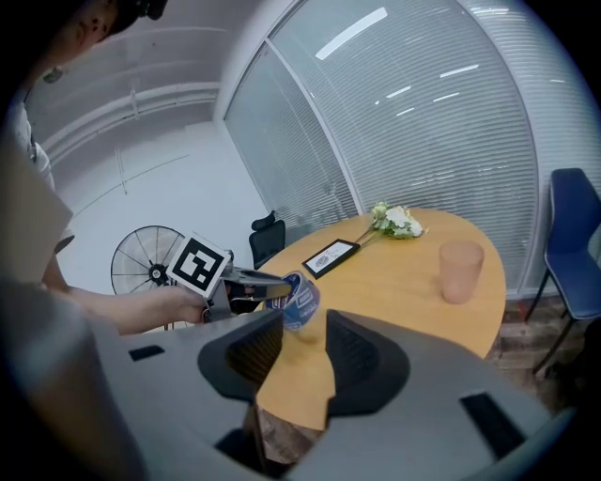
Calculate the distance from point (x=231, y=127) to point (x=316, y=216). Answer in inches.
57.9
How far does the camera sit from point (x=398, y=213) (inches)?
16.7
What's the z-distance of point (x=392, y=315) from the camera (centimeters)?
22.8
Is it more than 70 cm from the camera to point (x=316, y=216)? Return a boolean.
true
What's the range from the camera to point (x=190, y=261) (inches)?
5.8
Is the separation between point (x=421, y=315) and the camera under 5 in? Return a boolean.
false
